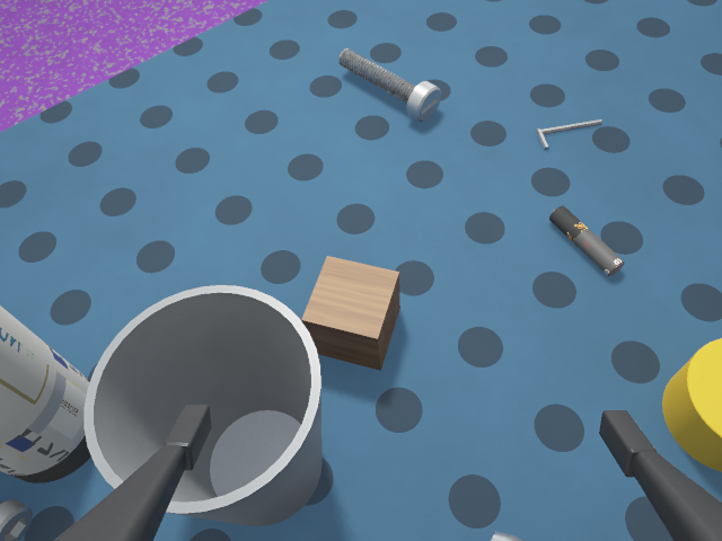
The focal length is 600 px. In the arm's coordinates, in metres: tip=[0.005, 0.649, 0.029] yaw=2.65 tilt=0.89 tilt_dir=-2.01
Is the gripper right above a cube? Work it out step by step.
Cube: pixel (353, 311)
Going straight down, the gripper lands at: (406, 516)
Offset right in the picture ≈ -0.021 m
Offset up in the picture ≈ 0.079 m
Picture right, in the arm's axes = (cos(yaw), sin(yaw)) = (cos(2.65), sin(2.65)) = (-0.882, 0.472)
Picture up, in the arm's axes = (-sin(yaw), cos(yaw)) = (-0.472, -0.882)
Move = offset right · picture right + offset up · picture up = -0.021 · (-0.882, 0.472) + 0.079 · (-0.472, -0.882) = (-0.019, -0.080) m
Target = tip + move = (0.005, 0.649) + (-0.019, -0.080) = (-0.014, 0.569) m
Length of the move = √((-0.019)² + (-0.080)²) = 0.082 m
Lined up (within 0.02 m)? 0.082 ≥ 0.02, so no
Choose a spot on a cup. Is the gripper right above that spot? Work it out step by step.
Cup: pixel (243, 391)
Going straight down, the gripper lands at: (406, 516)
Offset right in the picture ≈ -0.069 m
Offset up in the picture ≈ 0.047 m
Picture right, in the arm's axes = (cos(yaw), sin(yaw)) = (cos(2.65), sin(2.65)) = (-0.882, 0.472)
Picture up, in the arm's axes = (-sin(yaw), cos(yaw)) = (-0.472, -0.882)
Move = offset right · picture right + offset up · picture up = -0.069 · (-0.882, 0.472) + 0.047 · (-0.472, -0.882) = (0.039, -0.074) m
Target = tip + move = (0.005, 0.649) + (0.039, -0.074) = (0.044, 0.575) m
Length of the move = √(0.039² + (-0.074)²) = 0.084 m
Lined up (within 0.02 m)? 0.084 ≥ 0.02, so no
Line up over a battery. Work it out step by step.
Battery: pixel (587, 240)
Going straight down, the gripper lands at: (406, 516)
Offset right in the picture ≈ 0.096 m
Offset up in the picture ≈ 0.131 m
Picture right, in the arm's axes = (cos(yaw), sin(yaw)) = (cos(2.65), sin(2.65)) = (-0.882, 0.472)
Picture up, in the arm's axes = (-sin(yaw), cos(yaw)) = (-0.472, -0.882)
Move = offset right · picture right + offset up · picture up = 0.096 · (-0.882, 0.472) + 0.131 · (-0.472, -0.882) = (-0.147, -0.070) m
Target = tip + move = (0.005, 0.649) + (-0.147, -0.070) = (-0.142, 0.579) m
Length of the move = √((-0.147)² + (-0.070)²) = 0.163 m
Lined up before the move (within 0.02 m)? 0.163 ≥ 0.02, so no
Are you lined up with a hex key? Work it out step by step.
Hex key: pixel (564, 129)
Going straight down, the gripper lands at: (406, 516)
Offset right in the picture ≈ 0.101 m
Offset up in the picture ≈ 0.218 m
Picture right, in the arm's axes = (cos(yaw), sin(yaw)) = (cos(2.65), sin(2.65)) = (-0.882, 0.472)
Picture up, in the arm's axes = (-sin(yaw), cos(yaw)) = (-0.472, -0.882)
Move = offset right · picture right + offset up · picture up = 0.101 · (-0.882, 0.472) + 0.218 · (-0.472, -0.882) = (-0.192, -0.145) m
Target = tip + move = (0.005, 0.649) + (-0.192, -0.145) = (-0.187, 0.504) m
Length of the move = √((-0.192)² + (-0.145)²) = 0.241 m
Lined up (within 0.02 m)? 0.241 ≥ 0.02, so no
